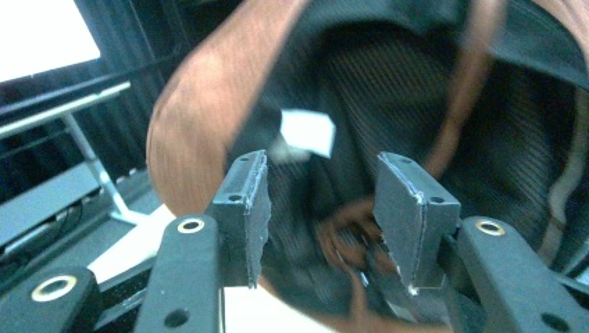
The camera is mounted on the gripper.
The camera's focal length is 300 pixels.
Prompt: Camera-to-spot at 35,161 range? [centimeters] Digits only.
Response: 163.8

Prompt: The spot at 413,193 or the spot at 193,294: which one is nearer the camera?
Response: spot at 193,294

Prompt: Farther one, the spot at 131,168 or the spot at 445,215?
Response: spot at 131,168

